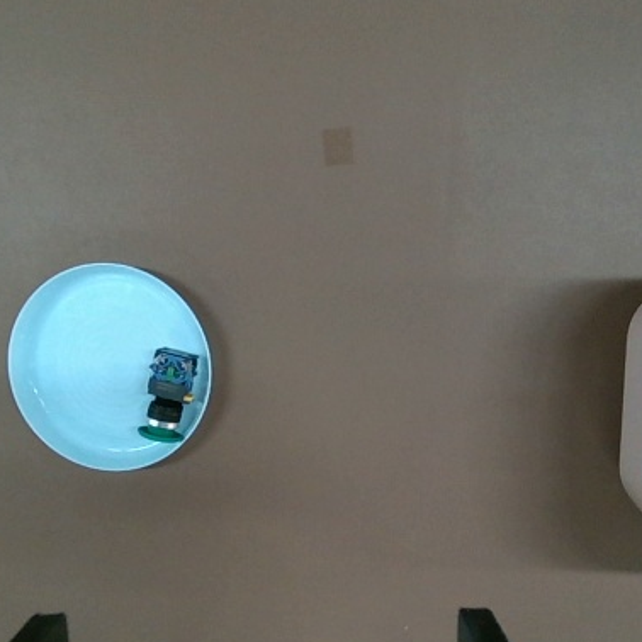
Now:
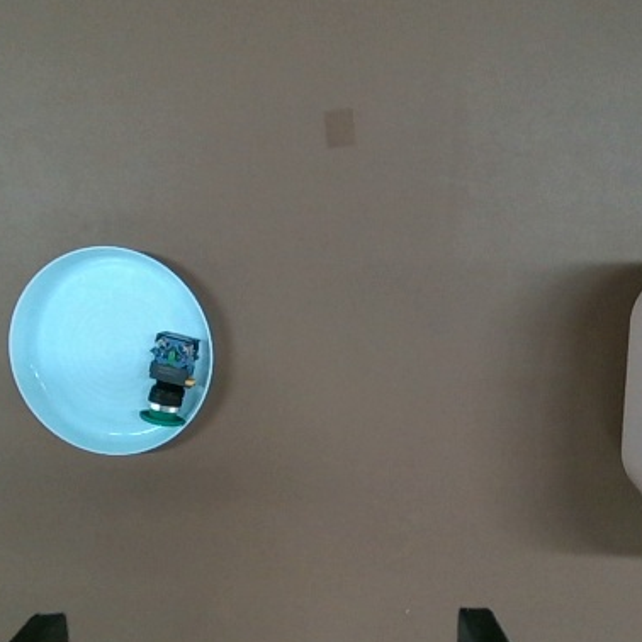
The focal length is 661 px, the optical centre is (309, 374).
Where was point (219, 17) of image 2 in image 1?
[219, 37]
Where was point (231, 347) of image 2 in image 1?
[230, 363]
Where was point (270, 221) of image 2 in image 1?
[269, 238]
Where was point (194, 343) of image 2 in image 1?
[193, 359]
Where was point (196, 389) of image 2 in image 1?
[194, 405]
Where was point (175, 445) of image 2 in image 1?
[173, 461]
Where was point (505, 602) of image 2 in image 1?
[504, 613]
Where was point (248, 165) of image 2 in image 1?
[247, 182]
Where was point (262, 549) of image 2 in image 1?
[260, 565]
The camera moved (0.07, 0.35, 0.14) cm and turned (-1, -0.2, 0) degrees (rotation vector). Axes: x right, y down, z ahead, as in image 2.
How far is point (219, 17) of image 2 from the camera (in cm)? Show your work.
Match in image 1: (219, 37)
Lens distortion: small
Corrected for the turn = (219, 37) rotated by (1, 0.2, 0) degrees = (221, 22)
Shift in y = 22 - 17 = 5 px, too small to triangulate
Depth by eye ≈ 53.9 cm
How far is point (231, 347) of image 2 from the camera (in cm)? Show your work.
Match in image 1: (230, 363)
Lens distortion: small
Corrected for the turn = (230, 363) rotated by (1, 0.2, 0) degrees = (232, 351)
Shift in y = 351 - 347 = 4 px, too small to triangulate
Depth by eye ≈ 58.4 cm
